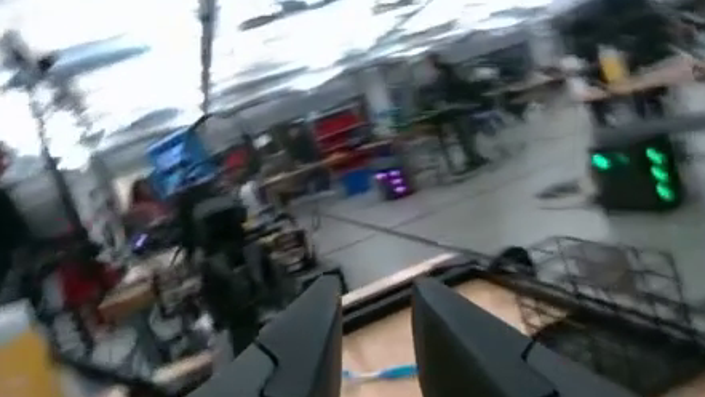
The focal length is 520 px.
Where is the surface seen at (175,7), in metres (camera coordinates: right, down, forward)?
(-1.543, -1.655, 4.458)

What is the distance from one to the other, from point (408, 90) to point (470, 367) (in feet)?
19.234

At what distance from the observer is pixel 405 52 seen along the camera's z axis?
568.6 centimetres

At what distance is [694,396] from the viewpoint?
40.1cm

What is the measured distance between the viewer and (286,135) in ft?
18.577

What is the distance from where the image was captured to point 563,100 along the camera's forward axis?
575.2 centimetres

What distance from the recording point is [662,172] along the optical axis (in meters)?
3.300

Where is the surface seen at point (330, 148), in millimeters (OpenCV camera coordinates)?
(-258, -557, 5783)

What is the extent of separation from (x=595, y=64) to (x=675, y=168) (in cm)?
89.9

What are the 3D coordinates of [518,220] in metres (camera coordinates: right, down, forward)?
(1.313, 0.173, 4.157)

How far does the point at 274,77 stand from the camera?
550.9 cm

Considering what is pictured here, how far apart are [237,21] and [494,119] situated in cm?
298.1

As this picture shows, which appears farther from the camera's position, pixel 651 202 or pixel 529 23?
pixel 529 23

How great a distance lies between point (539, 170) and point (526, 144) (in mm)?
688

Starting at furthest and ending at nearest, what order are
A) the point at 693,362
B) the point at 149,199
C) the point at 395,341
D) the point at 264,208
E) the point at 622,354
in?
the point at 149,199 → the point at 264,208 → the point at 395,341 → the point at 622,354 → the point at 693,362

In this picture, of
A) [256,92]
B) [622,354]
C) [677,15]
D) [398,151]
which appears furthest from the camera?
[398,151]

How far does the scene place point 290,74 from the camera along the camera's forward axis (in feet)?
18.151

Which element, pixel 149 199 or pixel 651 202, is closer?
pixel 651 202

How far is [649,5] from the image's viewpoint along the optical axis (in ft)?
11.125

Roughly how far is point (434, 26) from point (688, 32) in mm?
2782

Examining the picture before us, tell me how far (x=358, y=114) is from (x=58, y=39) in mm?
2990

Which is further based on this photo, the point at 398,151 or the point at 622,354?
the point at 398,151

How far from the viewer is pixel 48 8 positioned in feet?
13.397
